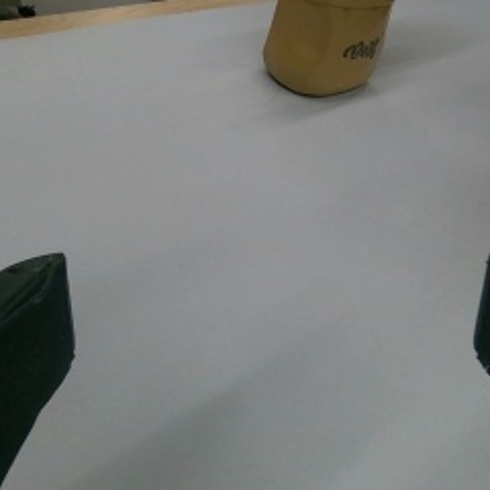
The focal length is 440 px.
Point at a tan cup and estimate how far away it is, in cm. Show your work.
Pixel: (325, 37)
Opposite edges: (264, 47), (380, 47)
Apparent span = 380 - 264 = 116 px
Real span ≈ 8.0 cm
Distance = focal length × real span / apparent span = 440 × 8.0 / 116 = 30.3 cm
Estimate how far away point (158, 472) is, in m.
0.134
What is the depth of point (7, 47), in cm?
32.8
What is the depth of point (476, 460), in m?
0.144
